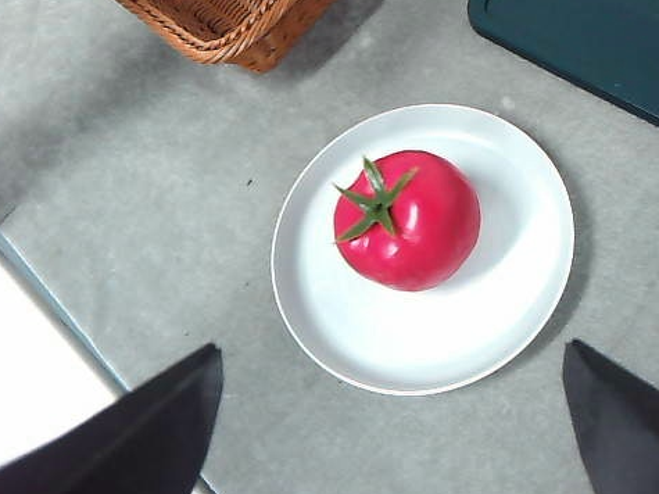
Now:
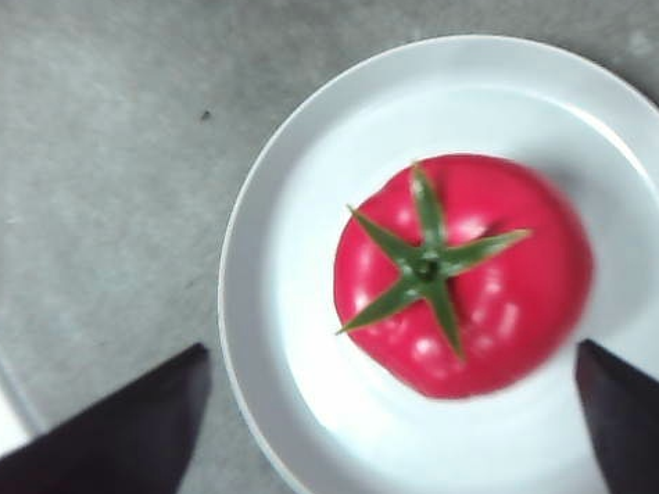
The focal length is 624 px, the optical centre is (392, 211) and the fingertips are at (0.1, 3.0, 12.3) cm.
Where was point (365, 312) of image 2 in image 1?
[347, 234]
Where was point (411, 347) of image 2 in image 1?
[378, 252]
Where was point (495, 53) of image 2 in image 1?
[426, 114]
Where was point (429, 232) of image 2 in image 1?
[377, 188]
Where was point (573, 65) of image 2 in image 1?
[468, 113]
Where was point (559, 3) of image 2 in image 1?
[460, 89]
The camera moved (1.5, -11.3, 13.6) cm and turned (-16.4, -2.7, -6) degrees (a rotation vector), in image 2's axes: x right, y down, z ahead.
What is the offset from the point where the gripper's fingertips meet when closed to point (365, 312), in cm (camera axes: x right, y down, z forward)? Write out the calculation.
Same point in image 1: (347, 234)
Lens distortion: small
With the camera's turn undone = (347, 234) rotated by (16.4, 2.7, 6) degrees = (383, 49)
Disparity in y = 49 - 312 = -263 px
Pixels from centre = 49 - 211 = -162 px
Depth = (focal length * move down - pixels from centre * move ahead) / disparity = (624 * (-11.3) - (-162) * 13.6) / (-263) = (-7051.2 - (-2203.2)) / (-263) = -4848 / (-263) = 18.4 cm
Right of the camera = (x - centre x) * depth / focal length = (365 - 392) * 18.4 / 624 = -0.8 cm
Down from the camera = (y - centre y) * depth / focal length = (312 - 211) * 18.4 / 624 = 3.0 cm
From the fingertips = (right, down, depth) - fingertips = (-0.8, 3.0, 18.4) - (0.1, 3.0, 12.3) = (-0.9, 0.0, 6.1) cm
If I closed now, would that point be between the fingertips? no
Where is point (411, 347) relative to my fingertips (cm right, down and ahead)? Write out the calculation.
Same point in image 1: (378, 252)
Lens distortion: small
With the camera's turn undone = (378, 252) rotated by (16.4, 2.7, 6) degrees = (413, 71)
Disparity in y = 71 - 347 = -276 px
Pixels from centre = 71 - 211 = -140 px
Depth = (focal length * move down - pixels from centre * move ahead) / disparity = (624 * (-11.3) - (-140) * 13.6) / (-276) = (-7051.2 - (-1904)) / (-276) = -5147.2 / (-276) = 18.6 cm
Right of the camera = (x - centre x) * depth / focal length = (411 - 392) * 18.6 / 624 = 0.6 cm
Down from the camera = (y - centre y) * depth / focal length = (347 - 211) * 18.6 / 624 = 4.1 cm
From the fingertips = (right, down, depth) - fingertips = (0.6, 4.1, 18.6) - (0.1, 3.0, 12.3) = (0.5, 1.1, 6.3) cm
If I closed now, would that point be between the fingertips? no
